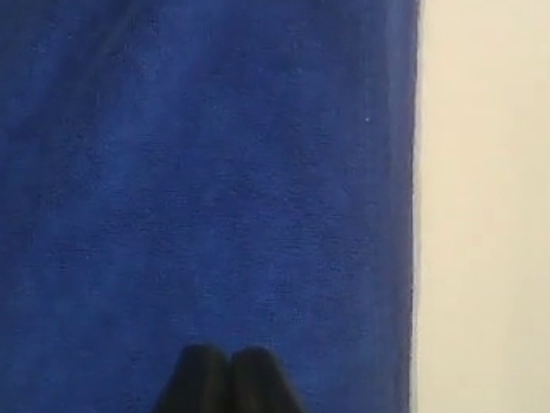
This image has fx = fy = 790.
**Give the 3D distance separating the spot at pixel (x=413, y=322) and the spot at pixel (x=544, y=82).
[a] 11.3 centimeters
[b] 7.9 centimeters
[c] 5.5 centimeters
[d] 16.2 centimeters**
b

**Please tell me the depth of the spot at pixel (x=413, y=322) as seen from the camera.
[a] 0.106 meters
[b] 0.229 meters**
b

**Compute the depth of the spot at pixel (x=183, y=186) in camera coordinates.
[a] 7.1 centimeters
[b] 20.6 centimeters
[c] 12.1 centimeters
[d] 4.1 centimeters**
b

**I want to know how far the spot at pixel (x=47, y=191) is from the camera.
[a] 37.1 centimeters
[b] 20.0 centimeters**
b

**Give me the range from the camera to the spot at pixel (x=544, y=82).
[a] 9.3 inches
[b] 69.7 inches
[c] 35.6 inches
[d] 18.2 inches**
a

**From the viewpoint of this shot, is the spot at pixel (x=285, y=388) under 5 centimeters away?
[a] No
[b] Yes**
a

